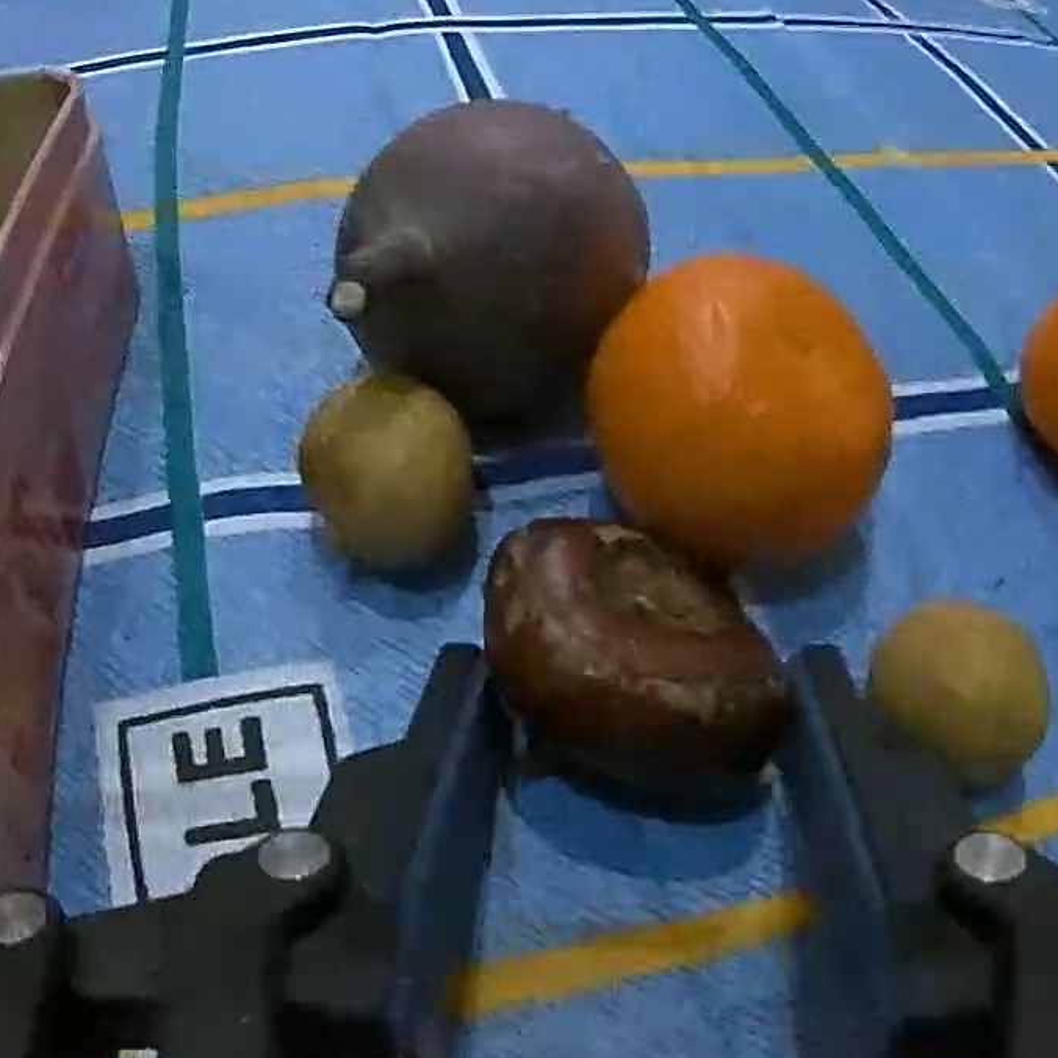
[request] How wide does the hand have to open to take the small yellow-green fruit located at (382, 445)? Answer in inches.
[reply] 0.9
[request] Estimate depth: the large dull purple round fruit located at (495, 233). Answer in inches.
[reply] 5.2
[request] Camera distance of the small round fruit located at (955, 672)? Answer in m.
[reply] 0.120
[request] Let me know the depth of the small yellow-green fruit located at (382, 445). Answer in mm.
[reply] 129
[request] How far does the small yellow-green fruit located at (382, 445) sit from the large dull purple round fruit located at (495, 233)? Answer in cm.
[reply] 3.3
